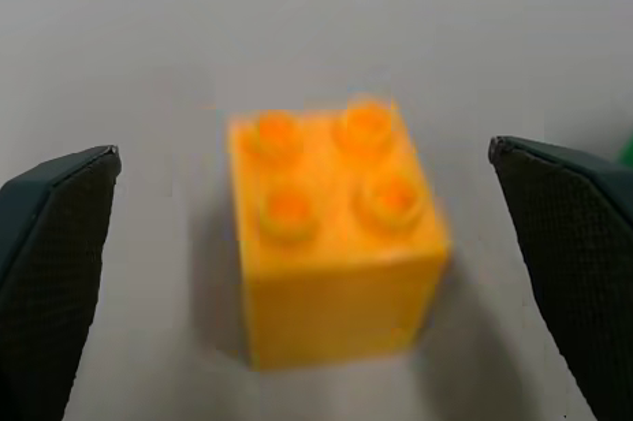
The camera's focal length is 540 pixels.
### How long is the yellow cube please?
47 mm.

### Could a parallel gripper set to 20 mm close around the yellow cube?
No.

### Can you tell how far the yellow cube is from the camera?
87 mm.

